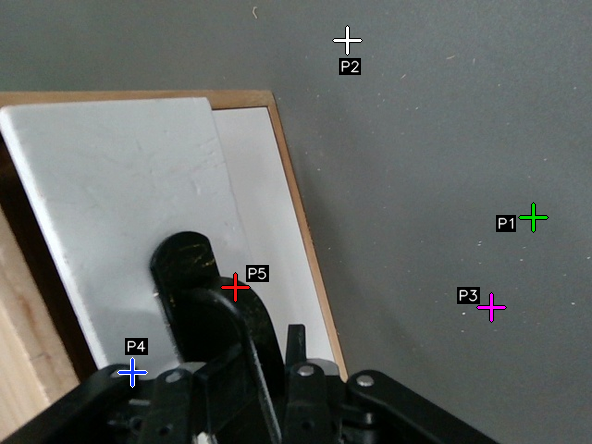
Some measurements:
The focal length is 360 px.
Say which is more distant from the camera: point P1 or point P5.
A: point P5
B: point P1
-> B
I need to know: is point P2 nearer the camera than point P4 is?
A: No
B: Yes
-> A
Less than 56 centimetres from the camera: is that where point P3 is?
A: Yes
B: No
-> A
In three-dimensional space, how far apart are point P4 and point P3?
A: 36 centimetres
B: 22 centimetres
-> B
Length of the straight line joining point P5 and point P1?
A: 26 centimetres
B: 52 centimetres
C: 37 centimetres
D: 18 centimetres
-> D
